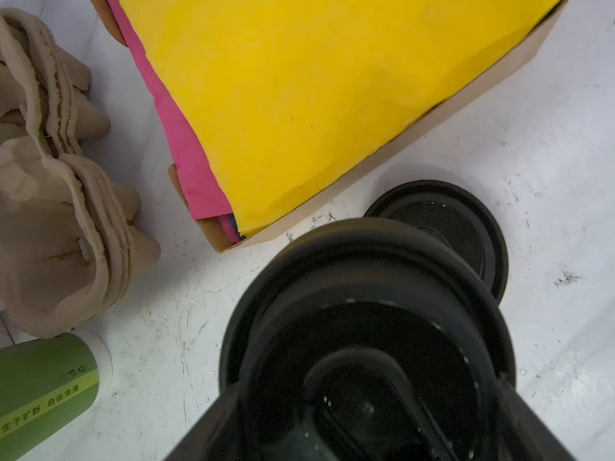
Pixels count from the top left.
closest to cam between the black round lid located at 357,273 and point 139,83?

the black round lid located at 357,273

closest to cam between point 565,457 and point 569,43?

point 565,457

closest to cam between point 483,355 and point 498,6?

point 483,355

